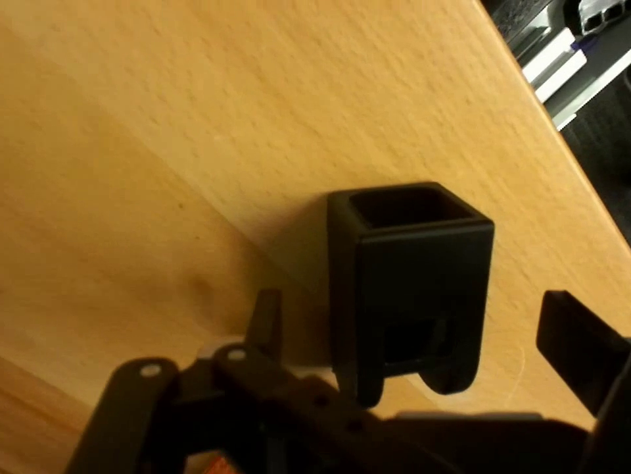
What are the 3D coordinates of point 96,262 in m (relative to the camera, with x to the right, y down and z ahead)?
(-0.079, 0.009, 0.175)

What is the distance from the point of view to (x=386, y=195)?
0.174 meters

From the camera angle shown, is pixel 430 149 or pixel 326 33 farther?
pixel 430 149

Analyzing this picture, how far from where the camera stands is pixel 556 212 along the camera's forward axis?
0.205 metres

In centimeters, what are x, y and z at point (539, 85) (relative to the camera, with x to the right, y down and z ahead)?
(18.4, -12.5, 39.5)

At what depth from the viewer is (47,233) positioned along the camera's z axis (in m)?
0.168

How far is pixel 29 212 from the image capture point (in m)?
0.164

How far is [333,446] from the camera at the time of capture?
0.080 metres

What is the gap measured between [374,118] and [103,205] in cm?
10.0

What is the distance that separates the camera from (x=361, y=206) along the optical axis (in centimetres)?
17.1

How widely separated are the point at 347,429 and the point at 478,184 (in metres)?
0.135

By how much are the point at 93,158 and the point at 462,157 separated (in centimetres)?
13.3

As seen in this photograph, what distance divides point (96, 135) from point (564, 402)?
25.7 centimetres

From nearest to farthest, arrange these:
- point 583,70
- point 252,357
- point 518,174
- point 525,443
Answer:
point 525,443
point 252,357
point 518,174
point 583,70

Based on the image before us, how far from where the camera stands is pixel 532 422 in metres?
0.094

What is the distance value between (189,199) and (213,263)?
26 millimetres

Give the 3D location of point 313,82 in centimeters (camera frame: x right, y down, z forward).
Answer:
(-0.1, -5.2, 16.4)

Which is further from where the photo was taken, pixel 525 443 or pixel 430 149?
pixel 430 149

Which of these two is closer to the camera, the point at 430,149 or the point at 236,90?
the point at 236,90

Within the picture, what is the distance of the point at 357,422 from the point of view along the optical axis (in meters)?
0.085

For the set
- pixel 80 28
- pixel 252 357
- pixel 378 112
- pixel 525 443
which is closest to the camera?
pixel 525 443

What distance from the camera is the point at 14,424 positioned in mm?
196
